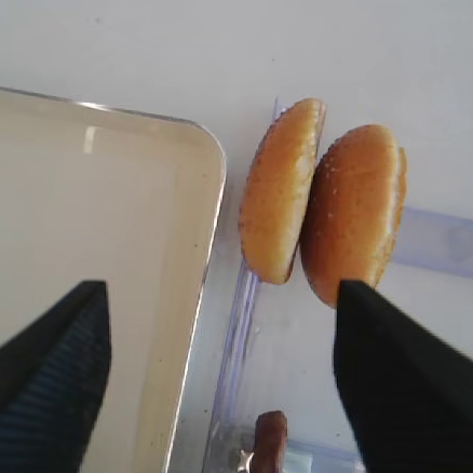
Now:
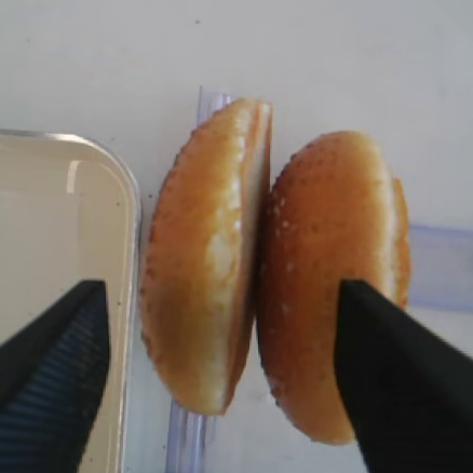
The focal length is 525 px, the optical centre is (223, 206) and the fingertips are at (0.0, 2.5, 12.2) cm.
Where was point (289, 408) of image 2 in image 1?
[317, 287]
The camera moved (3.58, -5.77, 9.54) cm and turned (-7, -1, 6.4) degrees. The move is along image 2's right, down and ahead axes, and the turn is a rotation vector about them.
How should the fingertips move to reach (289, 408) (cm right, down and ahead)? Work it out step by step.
Same point in image 1: (317, 287)
Lens distortion: small
With the camera's turn undone = (317, 287) rotated by (7, 1, -6.4) degrees = (330, 211)
Disparity in y = 211 - 408 = -197 px
Pixels from centre = 211 - 206 = 5 px
Depth = (focal length × move down - pixels from centre × move ahead) / disparity = (525 × (-5.77) - 5 × 9.54) / (-197) = (-3029.25 - 47.7) / (-197) = -3076.95 / (-197) = 15.6 cm
Right of the camera = (x - centre x) × depth / focal length = (289 - 223) × 15.6 / 525 = 2.0 cm
Down from the camera = (y - centre y) × depth / focal length = (408 - 206) × 15.6 / 525 = 6.0 cm
From the fingertips = (right, down, depth) - fingertips = (2.0, 6.0, 15.6) - (0.0, 2.5, 12.2) = (2.0, 3.5, 3.4) cm
Between the fingers? no
